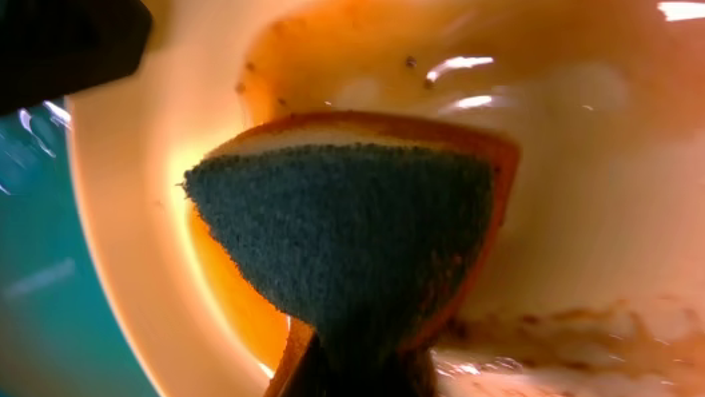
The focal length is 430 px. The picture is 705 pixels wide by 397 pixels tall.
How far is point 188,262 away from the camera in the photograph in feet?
0.382

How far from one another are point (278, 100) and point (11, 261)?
0.142 metres

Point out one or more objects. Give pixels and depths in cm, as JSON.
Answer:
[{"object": "sponge", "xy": [353, 230], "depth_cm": 7.0}]

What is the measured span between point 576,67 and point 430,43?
0.026m

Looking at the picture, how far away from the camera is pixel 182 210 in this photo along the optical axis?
0.113m

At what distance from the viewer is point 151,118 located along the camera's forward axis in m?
0.104

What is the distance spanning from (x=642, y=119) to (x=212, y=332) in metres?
0.112

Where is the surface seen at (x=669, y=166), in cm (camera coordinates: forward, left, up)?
(7.5, -5.5, 0.6)

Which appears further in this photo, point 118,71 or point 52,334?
point 52,334

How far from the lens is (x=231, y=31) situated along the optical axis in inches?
3.65

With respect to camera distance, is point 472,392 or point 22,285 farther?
point 22,285

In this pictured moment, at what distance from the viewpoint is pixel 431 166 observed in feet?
0.230

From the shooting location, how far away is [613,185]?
3.09 inches

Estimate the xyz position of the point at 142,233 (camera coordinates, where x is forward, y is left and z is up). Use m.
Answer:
(0.114, 0.056, -0.009)

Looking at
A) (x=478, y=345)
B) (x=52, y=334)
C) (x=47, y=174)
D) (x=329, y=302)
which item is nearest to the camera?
(x=329, y=302)

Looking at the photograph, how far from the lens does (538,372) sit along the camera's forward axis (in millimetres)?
91

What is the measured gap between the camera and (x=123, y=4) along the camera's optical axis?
0.086 meters
